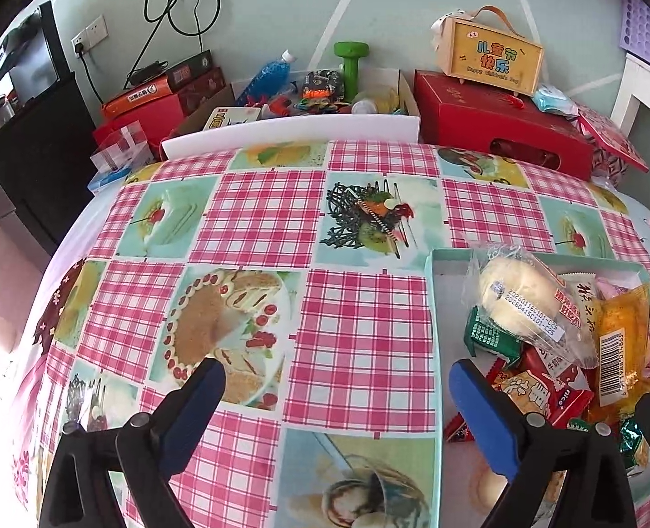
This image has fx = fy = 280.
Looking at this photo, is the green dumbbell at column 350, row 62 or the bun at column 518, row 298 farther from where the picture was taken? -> The green dumbbell
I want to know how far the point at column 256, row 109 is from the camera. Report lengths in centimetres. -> About 46.6 centimetres
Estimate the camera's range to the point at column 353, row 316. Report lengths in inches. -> About 8.1 inches
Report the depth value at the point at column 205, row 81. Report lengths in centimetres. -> About 49.6 centimetres
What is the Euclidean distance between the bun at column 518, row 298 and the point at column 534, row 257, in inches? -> About 1.0 inches
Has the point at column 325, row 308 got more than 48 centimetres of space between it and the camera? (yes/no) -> No
